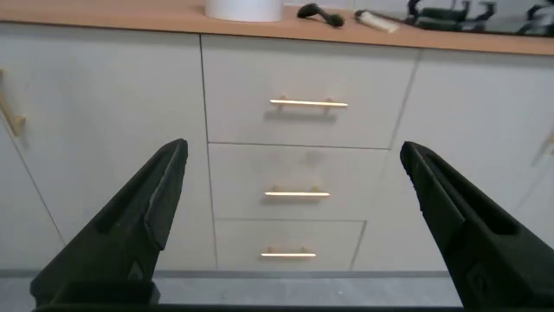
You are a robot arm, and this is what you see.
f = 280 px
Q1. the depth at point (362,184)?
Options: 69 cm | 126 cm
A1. 69 cm

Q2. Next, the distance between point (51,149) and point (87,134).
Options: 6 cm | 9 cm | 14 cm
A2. 9 cm

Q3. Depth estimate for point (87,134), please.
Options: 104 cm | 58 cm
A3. 58 cm

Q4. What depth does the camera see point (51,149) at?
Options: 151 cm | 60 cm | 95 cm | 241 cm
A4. 60 cm

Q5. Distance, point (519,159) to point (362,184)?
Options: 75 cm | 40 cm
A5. 40 cm

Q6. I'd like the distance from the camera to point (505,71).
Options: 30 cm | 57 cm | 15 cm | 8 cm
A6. 57 cm

